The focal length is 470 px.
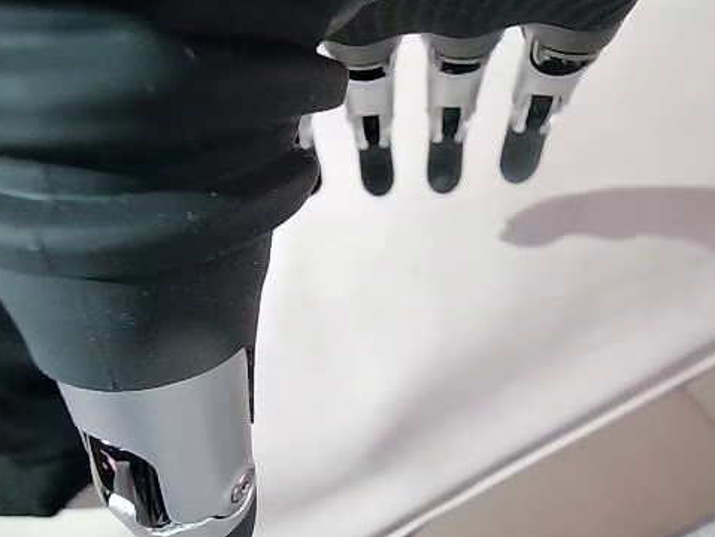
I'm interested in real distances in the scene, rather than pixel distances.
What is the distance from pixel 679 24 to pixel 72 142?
0.262 metres

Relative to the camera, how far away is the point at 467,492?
32.3 cm

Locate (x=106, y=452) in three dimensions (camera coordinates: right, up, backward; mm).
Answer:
(-33, -24, -62)

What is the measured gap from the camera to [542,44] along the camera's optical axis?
119mm

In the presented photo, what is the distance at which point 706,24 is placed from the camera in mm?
215

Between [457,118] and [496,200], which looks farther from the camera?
[496,200]

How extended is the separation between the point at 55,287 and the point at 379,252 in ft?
0.616

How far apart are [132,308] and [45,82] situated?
0.073 feet

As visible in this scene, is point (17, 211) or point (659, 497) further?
point (659, 497)

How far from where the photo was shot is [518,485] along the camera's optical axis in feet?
1.043

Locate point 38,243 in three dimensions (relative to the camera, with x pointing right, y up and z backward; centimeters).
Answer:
(-3.0, 0.2, -4.6)

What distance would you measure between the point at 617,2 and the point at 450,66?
0.153 feet

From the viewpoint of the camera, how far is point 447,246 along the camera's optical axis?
9.08 inches

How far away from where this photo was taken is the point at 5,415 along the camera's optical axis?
0.702ft

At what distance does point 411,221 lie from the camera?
23.1cm

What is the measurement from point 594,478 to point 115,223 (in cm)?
35.6

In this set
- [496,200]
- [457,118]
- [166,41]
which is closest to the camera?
[166,41]

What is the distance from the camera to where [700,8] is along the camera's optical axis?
215 millimetres

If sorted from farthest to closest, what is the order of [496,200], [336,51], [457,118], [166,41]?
[496,200]
[457,118]
[336,51]
[166,41]

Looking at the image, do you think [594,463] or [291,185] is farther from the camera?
[594,463]

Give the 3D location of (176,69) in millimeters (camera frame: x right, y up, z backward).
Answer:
(-16, 18, -44)

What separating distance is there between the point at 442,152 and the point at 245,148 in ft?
0.428

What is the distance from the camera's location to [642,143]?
0.723ft
